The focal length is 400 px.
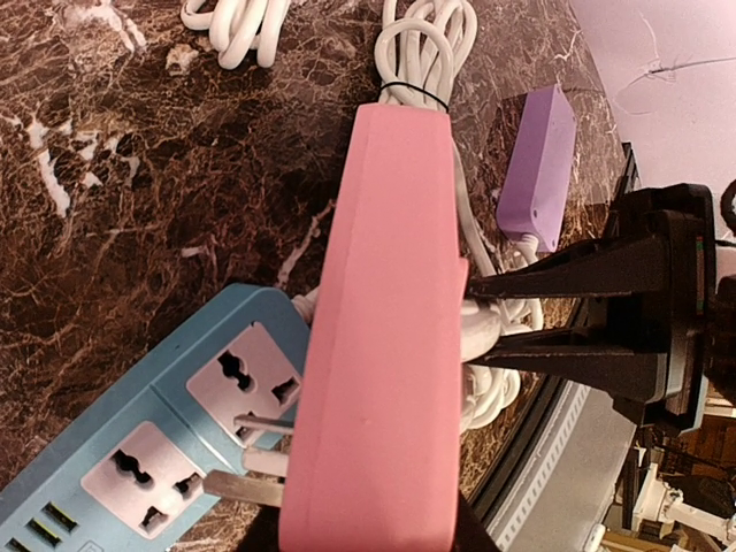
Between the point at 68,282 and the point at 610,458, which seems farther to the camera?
the point at 610,458

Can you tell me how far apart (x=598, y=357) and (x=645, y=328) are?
0.098 feet

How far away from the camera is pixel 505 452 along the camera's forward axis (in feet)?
0.959

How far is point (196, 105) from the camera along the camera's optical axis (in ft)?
0.467

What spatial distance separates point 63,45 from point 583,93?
54.7cm

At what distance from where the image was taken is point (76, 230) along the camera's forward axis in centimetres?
11.6

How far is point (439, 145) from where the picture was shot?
0.107m

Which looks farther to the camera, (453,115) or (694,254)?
(453,115)

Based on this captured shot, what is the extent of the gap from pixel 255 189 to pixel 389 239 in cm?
9.3

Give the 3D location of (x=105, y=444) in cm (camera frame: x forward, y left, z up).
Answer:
(9.6, 7.7, -5.1)

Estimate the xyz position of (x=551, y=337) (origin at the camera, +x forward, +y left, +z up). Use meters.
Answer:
(0.159, -0.085, -0.027)

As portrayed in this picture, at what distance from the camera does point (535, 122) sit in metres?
0.281

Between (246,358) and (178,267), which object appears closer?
(246,358)

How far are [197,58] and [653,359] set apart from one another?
0.708 feet

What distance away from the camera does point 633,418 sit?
0.140 meters

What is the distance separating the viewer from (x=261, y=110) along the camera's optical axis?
0.161 meters

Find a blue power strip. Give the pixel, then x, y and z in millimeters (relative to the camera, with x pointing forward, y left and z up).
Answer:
(150, 449), at (103, 65, -53)

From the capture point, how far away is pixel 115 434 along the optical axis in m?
0.098
